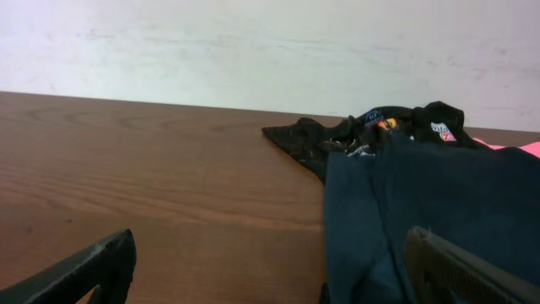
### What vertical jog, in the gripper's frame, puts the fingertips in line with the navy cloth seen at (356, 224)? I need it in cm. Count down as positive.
12.0

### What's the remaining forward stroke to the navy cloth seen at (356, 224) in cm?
16.1

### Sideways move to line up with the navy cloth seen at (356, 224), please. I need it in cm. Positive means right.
9.4

